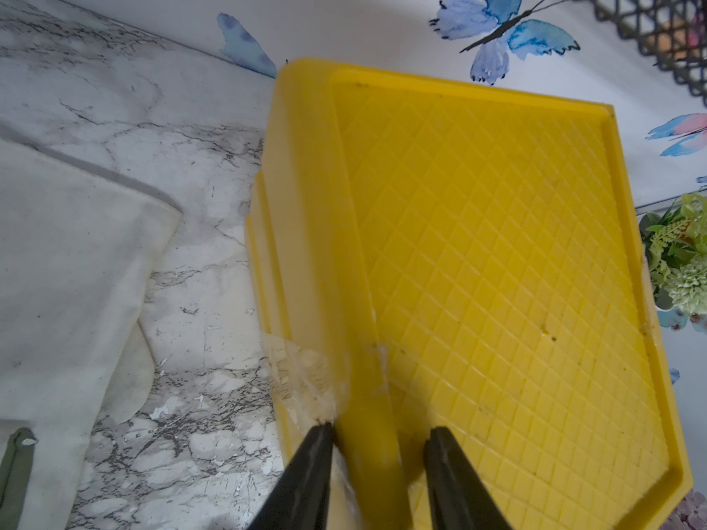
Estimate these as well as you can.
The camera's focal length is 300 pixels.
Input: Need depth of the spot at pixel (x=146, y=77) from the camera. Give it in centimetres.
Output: 27.9 centimetres.
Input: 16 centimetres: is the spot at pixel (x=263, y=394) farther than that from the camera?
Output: Yep.
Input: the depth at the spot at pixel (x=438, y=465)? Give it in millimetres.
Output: 71 millimetres.
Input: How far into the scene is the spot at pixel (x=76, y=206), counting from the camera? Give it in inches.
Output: 9.6 inches.
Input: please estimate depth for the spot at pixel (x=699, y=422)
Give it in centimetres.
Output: 47.8 centimetres.
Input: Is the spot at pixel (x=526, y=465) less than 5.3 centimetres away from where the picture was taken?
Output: Nope.
